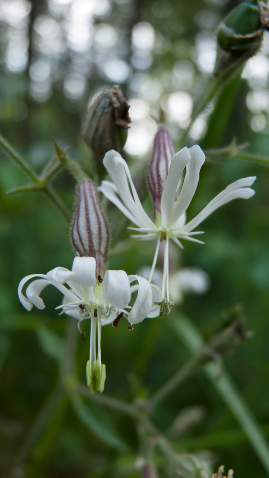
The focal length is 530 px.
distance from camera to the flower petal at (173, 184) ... 61 mm
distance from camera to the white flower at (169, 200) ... 62 mm
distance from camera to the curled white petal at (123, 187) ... 60 mm
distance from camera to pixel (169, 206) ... 63 mm
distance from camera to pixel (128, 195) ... 61 mm
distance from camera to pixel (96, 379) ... 60 mm
